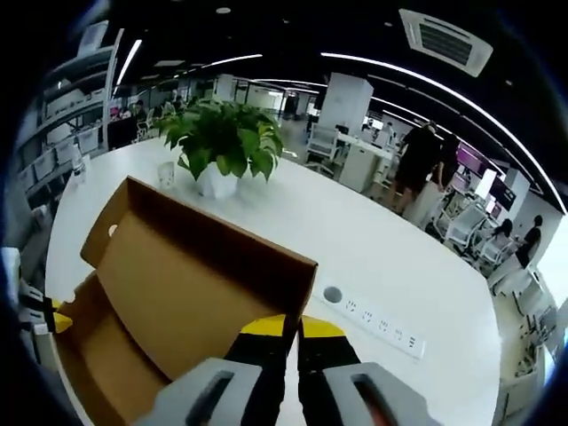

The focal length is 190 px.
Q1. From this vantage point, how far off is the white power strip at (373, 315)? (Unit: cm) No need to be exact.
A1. about 33 centimeters

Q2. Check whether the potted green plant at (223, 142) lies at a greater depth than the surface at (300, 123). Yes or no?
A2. no

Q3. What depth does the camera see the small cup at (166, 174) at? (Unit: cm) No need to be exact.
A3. about 51 centimeters

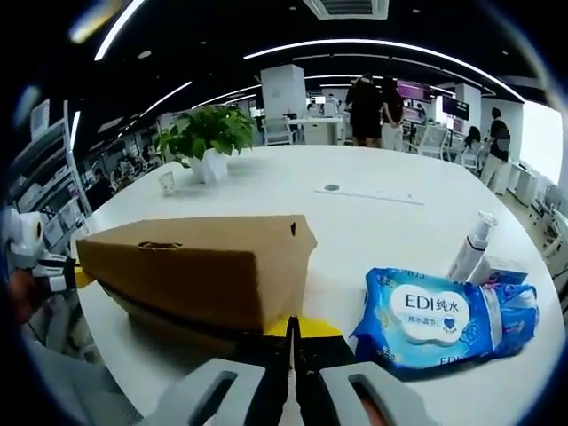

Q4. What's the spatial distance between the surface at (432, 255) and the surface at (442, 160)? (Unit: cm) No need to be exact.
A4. about 83 centimeters

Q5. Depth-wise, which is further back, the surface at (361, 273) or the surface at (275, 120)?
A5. the surface at (275, 120)

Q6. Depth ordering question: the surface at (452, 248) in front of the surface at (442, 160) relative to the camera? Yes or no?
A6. yes

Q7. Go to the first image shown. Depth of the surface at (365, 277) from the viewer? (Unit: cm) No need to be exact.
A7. about 42 centimeters

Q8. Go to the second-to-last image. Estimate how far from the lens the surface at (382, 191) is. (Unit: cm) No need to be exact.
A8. about 269 centimeters

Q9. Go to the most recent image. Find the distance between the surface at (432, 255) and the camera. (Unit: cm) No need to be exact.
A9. about 25 centimeters

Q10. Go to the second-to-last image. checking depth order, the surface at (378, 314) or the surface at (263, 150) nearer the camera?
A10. the surface at (378, 314)

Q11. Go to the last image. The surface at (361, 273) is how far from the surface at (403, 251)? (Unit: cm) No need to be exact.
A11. about 9 centimeters

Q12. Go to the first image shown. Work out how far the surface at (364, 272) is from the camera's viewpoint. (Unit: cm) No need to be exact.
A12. about 43 centimeters

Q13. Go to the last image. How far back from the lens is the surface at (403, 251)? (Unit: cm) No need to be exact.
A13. about 27 centimeters

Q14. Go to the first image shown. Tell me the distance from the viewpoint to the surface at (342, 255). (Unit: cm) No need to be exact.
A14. about 47 centimeters

